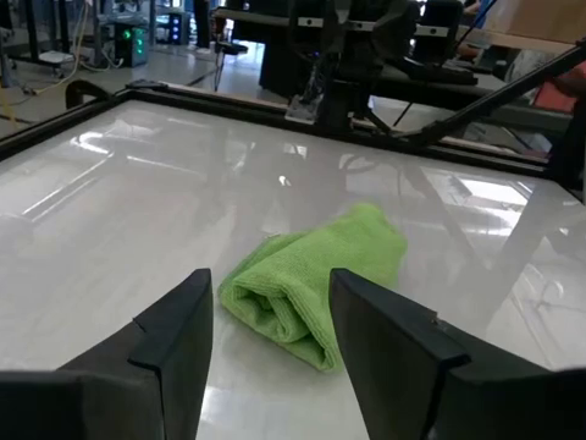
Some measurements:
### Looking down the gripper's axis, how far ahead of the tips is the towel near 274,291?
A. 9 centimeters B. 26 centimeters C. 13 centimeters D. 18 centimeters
C

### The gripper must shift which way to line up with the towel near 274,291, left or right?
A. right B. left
A

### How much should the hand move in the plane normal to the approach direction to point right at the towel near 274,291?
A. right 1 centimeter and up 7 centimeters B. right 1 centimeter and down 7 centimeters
B

